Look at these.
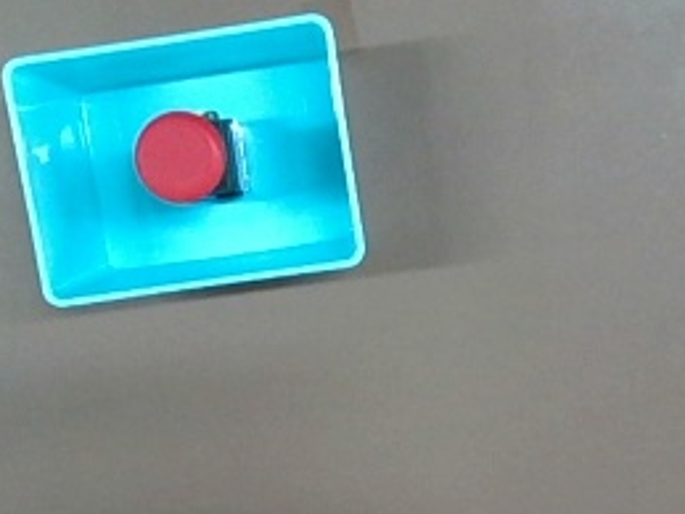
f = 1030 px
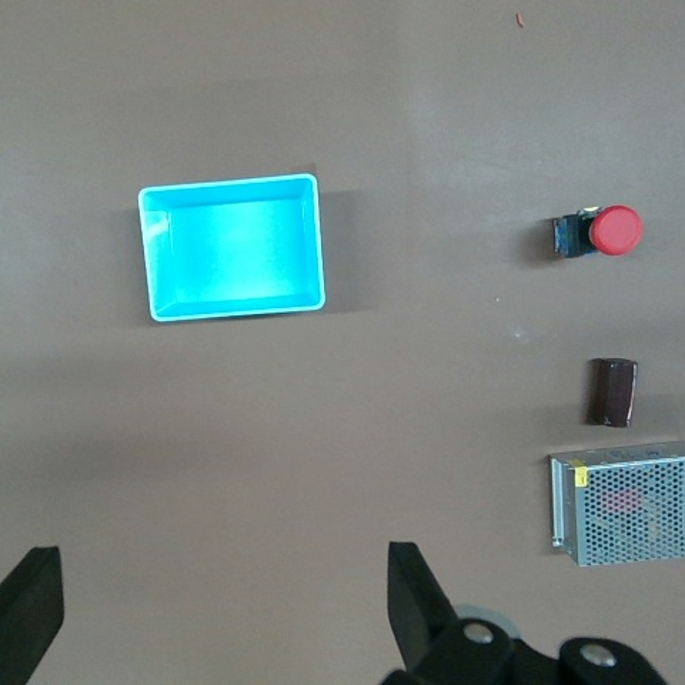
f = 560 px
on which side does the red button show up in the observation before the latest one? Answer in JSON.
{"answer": "left"}
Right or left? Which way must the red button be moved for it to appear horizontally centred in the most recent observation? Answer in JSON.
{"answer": "left"}
